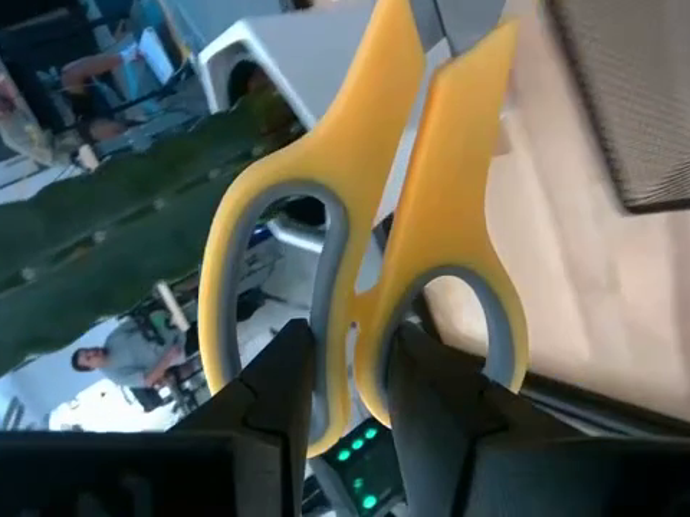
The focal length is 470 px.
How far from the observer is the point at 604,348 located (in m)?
0.317

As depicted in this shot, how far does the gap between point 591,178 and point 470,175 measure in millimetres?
211

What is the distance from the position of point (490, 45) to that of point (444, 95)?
0.011m

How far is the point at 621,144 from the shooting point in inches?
9.69

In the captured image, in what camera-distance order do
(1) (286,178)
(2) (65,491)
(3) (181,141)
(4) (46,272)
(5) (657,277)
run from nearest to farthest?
(2) (65,491) → (1) (286,178) → (4) (46,272) → (3) (181,141) → (5) (657,277)

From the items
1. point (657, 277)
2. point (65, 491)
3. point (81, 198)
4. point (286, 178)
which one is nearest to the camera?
point (65, 491)

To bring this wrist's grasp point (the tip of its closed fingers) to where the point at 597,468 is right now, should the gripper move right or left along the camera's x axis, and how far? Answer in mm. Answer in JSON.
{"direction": "right", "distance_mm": 22}

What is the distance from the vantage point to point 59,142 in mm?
3005

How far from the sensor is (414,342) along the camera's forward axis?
0.094 meters

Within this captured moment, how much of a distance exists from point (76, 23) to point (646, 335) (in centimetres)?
376.5

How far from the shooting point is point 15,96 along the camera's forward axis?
2.861 metres

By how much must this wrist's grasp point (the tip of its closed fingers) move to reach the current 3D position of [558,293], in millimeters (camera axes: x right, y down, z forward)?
(141, 3, 214)

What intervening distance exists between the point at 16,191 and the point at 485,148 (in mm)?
3690

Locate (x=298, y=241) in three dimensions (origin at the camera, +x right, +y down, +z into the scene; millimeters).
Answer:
(-31, -11, 307)

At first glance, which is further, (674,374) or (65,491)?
(674,374)

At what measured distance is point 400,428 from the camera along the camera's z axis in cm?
9.5

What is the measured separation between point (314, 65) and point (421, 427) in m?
0.185

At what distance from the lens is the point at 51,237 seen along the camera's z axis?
191mm

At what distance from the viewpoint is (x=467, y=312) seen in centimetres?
42.8

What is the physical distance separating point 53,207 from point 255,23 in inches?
4.94

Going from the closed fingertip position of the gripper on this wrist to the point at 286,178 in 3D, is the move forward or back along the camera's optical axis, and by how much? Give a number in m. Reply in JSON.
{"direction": "back", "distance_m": 0.029}

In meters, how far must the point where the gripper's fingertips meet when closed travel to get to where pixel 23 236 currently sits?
0.164

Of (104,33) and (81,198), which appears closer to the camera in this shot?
(81,198)

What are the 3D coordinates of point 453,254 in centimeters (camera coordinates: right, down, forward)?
(2.0, -0.1, 9.1)

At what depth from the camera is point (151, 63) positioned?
10.086ft

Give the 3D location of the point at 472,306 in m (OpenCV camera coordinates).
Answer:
(0.110, 0.042, 0.417)
